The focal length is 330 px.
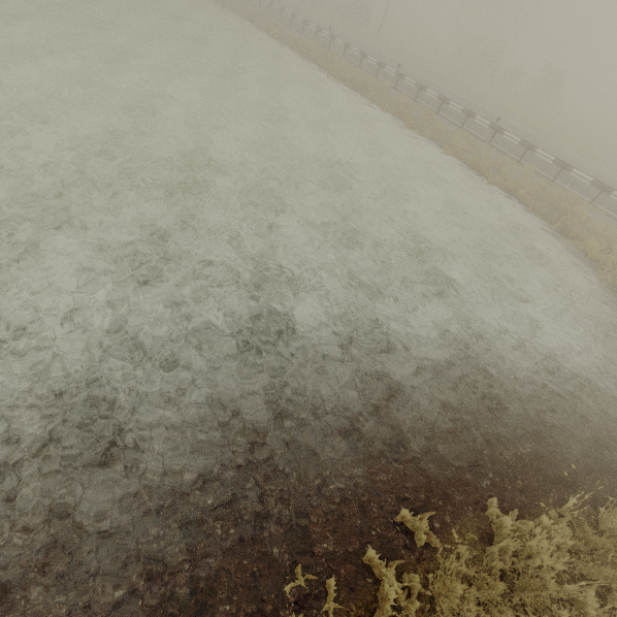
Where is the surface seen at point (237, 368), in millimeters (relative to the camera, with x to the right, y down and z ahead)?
(-1207, 1038, 5634)

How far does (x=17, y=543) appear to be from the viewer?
11.6ft

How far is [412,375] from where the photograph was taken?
6396 mm

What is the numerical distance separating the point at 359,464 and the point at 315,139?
44.2ft

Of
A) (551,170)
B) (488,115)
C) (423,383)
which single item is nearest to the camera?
(423,383)

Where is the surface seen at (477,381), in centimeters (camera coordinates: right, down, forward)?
(344, 149, 668)

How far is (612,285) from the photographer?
1095 centimetres

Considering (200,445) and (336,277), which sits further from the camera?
(336,277)

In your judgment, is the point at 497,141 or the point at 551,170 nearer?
the point at 551,170

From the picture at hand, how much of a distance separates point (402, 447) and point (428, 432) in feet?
2.01

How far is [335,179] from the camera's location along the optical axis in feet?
39.8

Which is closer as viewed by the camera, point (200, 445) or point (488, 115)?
point (200, 445)

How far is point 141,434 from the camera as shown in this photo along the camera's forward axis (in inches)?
179

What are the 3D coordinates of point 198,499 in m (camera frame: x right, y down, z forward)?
(-1.40, 2.44, 4.15)

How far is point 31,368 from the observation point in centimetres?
491

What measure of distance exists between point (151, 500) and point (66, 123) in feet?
38.7

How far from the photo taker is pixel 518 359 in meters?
7.46

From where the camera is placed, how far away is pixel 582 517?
5131 millimetres

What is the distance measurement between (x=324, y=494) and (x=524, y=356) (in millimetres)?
5867

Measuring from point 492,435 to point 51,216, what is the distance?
10065 mm

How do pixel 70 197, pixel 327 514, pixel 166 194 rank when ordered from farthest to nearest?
1. pixel 166 194
2. pixel 70 197
3. pixel 327 514

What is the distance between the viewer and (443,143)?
54.2ft
